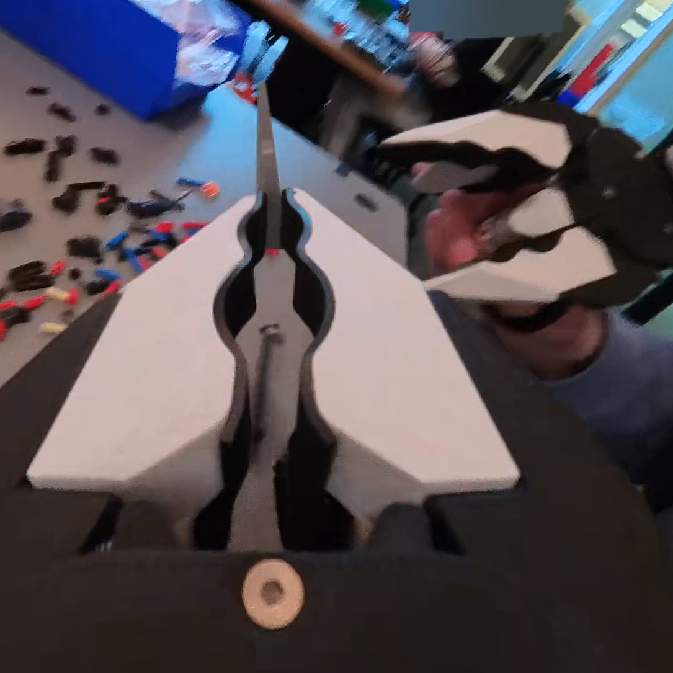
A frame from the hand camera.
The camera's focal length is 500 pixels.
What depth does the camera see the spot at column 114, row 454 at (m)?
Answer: 0.067 meters
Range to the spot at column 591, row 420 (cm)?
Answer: 40.5 centimeters
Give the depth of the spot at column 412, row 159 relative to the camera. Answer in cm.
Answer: 21.0 centimeters
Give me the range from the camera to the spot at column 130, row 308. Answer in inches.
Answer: 3.4 inches
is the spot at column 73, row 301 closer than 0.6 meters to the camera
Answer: yes
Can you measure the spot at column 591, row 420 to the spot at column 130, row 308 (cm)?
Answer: 39.0 centimeters
